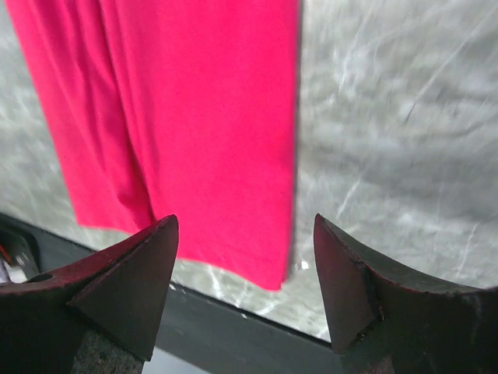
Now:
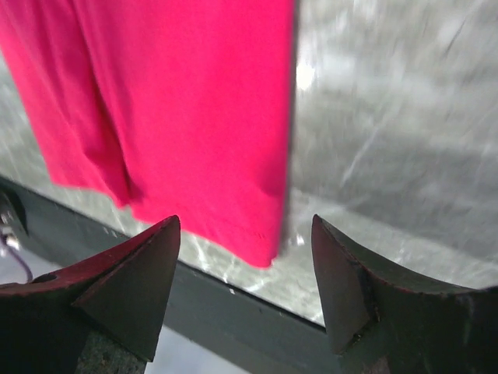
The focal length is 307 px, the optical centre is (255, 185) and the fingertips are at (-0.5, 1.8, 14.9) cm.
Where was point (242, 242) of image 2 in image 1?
[255, 268]
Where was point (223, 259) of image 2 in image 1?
[236, 286]
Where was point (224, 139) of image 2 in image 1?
[240, 183]
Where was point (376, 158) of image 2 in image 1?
[362, 196]
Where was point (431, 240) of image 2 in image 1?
[410, 258]
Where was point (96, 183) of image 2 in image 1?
[121, 223]
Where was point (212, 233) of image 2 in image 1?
[228, 262]
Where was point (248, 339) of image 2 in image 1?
[259, 362]
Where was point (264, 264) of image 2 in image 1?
[275, 287]
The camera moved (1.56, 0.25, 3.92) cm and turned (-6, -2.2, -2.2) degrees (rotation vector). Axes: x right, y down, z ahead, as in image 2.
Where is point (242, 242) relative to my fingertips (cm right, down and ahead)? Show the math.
Match in image 1: (255, 268)
Lens distortion: small
With the camera's turn undone = (255, 268) rotated by (6, 2.2, 2.2) degrees = (264, 235)
Shift in x = 264 - 242 = 22 px
Pixels from centre = 264 - 255 = 9 px
Depth = (focal length × move right - pixels from centre × move ahead) / shift = (307 × 1.56 - 9 × 3.92) / 22 = (478.92 - 35.28) / 22 = 443.64 / 22 = 20.2 cm
Right of the camera = (x - centre x) × depth / focal length = (242 - 255) × 20.2 / 307 = -0.9 cm
Down from the camera = (y - centre y) × depth / focal length = (242 - 185) × 20.2 / 307 = 3.8 cm
Offset = (right, down, depth) - fingertips = (-0.9, 3.8, 20.2) - (-0.5, 1.8, 14.9) = (-0.4, 2.0, 5.3) cm
Is that point where the fingertips would close? no
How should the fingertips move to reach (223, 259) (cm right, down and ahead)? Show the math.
Match in image 1: (236, 286)
Lens distortion: small
With the camera's turn undone = (236, 286) rotated by (6, 2.2, 2.2) degrees = (245, 251)
Shift in x = 245 - 223 = 22 px
Pixels from centre = 245 - 255 = -10 px
Depth = (focal length × move right - pixels from centre × move ahead) / shift = (307 × 1.56 - (-10) × 3.92) / 22 = (478.92 - (-39.2)) / 22 = 518.12 / 22 = 23.6 cm
Right of the camera = (x - centre x) × depth / focal length = (223 - 255) × 23.6 / 307 = -2.5 cm
Down from the camera = (y - centre y) × depth / focal length = (259 - 185) × 23.6 / 307 = 5.7 cm
Offset = (right, down, depth) - fingertips = (-2.5, 5.7, 23.6) - (-0.5, 1.8, 14.9) = (-2.0, 3.9, 8.7) cm
Is that point where the fingertips would close? no
